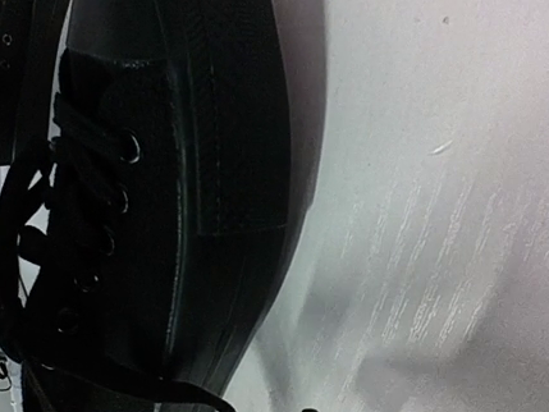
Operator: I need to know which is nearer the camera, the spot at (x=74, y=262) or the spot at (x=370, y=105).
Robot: The spot at (x=370, y=105)
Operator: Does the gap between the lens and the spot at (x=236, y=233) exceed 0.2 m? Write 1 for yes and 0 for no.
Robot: 0
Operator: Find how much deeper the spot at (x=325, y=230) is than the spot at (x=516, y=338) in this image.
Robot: 0.04 m
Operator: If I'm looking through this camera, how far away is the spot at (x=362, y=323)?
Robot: 0.10 m
